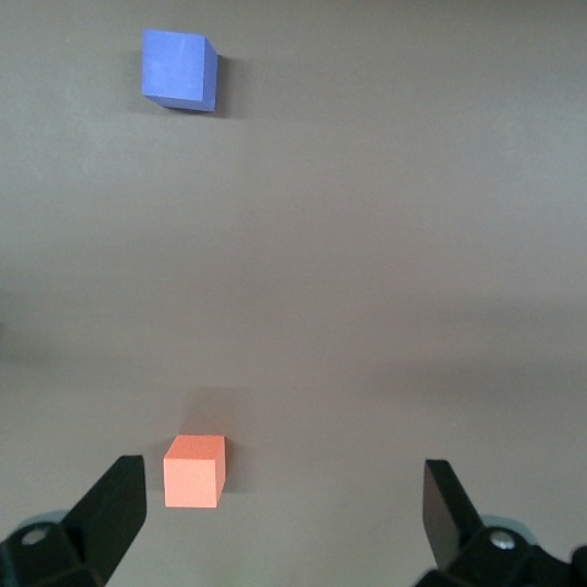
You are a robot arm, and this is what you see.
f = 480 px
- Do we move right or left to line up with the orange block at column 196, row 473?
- left
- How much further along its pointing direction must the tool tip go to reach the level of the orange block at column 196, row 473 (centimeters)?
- 36.3cm
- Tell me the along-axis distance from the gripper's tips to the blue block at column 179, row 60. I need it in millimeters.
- 319mm
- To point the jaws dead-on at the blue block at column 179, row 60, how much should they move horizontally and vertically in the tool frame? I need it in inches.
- left by 4.8in / up by 9.8in
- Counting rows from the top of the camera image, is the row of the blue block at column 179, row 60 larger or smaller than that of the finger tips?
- smaller
